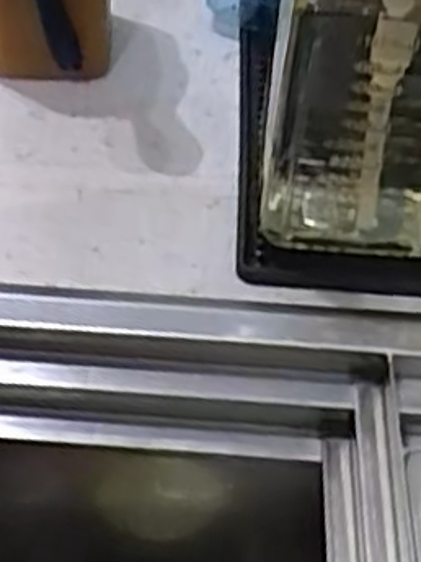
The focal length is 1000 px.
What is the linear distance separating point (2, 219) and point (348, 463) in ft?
0.707

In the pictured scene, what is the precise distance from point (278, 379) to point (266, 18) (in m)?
0.248

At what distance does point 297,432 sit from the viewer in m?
0.505

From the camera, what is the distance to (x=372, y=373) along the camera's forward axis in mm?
496

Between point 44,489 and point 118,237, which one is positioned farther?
point 44,489

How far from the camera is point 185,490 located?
620 mm

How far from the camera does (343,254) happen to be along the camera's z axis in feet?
1.677

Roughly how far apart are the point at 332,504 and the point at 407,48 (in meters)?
0.219

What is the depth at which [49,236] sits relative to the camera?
51.7 centimetres

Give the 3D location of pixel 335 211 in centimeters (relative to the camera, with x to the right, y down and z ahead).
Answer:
(6.1, -3.4, 49.0)

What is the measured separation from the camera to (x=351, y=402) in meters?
0.495

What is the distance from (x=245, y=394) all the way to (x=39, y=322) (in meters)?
0.106

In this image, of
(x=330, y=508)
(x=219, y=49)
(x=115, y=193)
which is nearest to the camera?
(x=330, y=508)

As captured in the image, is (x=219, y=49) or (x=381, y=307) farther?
(x=219, y=49)

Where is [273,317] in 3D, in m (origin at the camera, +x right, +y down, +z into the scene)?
(0.031, 0.018, 0.497)

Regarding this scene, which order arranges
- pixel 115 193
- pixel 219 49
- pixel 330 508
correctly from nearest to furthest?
pixel 330 508, pixel 115 193, pixel 219 49

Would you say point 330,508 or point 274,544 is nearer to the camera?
point 330,508

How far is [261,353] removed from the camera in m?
0.493

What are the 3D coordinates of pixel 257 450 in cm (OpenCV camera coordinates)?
(2.3, 8.4, 50.8)

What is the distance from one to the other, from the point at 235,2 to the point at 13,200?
20.5 cm

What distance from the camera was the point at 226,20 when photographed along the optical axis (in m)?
0.629

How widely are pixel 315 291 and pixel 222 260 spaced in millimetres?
49

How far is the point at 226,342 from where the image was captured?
19.38 inches
